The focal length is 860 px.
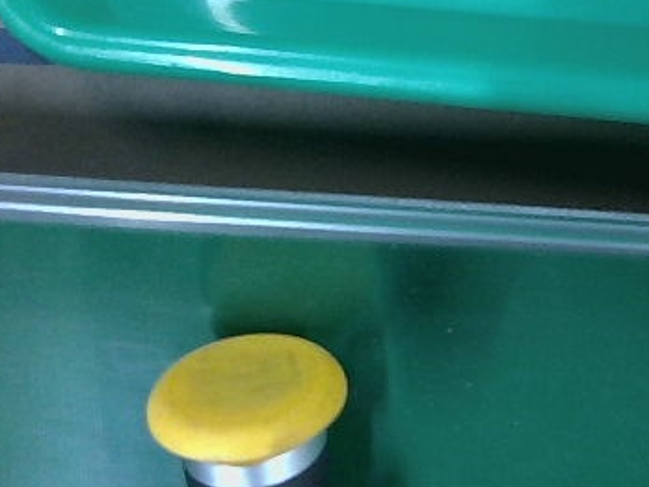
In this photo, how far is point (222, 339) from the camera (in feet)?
0.638

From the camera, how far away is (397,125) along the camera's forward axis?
239 millimetres

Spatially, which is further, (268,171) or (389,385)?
(268,171)

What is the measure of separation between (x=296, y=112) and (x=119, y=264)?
2.93 inches

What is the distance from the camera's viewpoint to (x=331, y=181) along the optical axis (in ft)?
0.811

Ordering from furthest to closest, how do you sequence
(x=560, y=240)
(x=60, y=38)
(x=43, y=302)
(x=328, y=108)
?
(x=328, y=108) > (x=60, y=38) > (x=43, y=302) > (x=560, y=240)

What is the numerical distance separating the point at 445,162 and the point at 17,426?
0.126 metres

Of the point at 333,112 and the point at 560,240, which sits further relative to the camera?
the point at 333,112

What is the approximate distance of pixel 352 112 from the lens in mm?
240

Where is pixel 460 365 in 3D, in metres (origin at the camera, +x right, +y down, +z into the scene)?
(0.029, 0.026, 0.187)

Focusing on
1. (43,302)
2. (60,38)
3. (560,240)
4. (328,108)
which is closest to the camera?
(560,240)

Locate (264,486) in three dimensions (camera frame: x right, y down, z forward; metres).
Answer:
(-0.011, 0.047, 0.171)

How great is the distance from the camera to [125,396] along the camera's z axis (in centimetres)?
20.3

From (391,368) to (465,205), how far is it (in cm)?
4.0

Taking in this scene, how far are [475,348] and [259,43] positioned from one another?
0.304 ft

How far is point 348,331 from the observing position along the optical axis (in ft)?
0.619

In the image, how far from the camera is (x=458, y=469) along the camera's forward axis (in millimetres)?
194

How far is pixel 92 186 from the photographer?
0.203 metres

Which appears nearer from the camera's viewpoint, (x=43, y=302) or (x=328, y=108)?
(x=43, y=302)

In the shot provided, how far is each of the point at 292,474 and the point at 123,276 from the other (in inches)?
2.25

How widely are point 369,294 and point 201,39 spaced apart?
0.081 meters

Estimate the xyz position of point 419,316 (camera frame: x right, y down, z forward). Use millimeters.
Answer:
(20, 16, 185)

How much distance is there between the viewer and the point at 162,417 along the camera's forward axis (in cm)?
17.3
